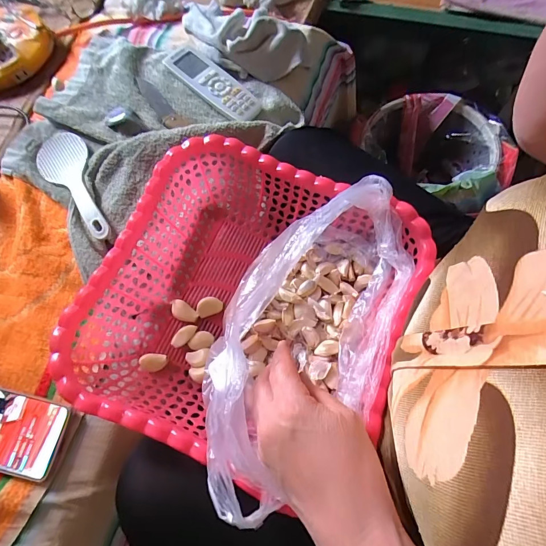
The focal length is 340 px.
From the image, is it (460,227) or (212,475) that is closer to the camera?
(212,475)

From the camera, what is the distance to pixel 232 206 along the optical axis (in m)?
0.460

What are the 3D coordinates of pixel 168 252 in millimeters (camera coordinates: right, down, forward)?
(-126, -24, 412)

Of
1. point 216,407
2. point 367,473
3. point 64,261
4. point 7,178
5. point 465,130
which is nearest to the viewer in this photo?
point 367,473

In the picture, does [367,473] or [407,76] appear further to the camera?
[407,76]

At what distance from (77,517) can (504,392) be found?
1.376 feet

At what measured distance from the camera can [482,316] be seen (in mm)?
206

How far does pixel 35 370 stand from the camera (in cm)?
38.9

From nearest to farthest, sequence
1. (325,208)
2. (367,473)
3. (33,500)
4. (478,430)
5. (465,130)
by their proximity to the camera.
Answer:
1. (478,430)
2. (367,473)
3. (325,208)
4. (33,500)
5. (465,130)

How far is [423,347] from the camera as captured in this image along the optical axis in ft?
0.786

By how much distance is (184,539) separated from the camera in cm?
30.8

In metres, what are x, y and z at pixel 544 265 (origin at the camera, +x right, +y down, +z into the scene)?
(0.145, -0.004, 0.183)

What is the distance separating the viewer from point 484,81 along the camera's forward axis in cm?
91.4

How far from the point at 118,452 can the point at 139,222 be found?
25.6 centimetres

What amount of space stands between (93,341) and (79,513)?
18.1 cm

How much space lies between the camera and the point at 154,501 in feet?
1.046

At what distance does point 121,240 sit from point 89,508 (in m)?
0.287

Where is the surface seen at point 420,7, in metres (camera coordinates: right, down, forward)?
(0.277, -0.497, 0.642)

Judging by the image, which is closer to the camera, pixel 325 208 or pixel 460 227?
pixel 325 208

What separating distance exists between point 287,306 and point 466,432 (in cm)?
23.3

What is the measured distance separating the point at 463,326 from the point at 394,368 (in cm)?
7.0

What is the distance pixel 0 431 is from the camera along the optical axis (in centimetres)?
36.5

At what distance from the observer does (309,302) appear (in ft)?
1.294
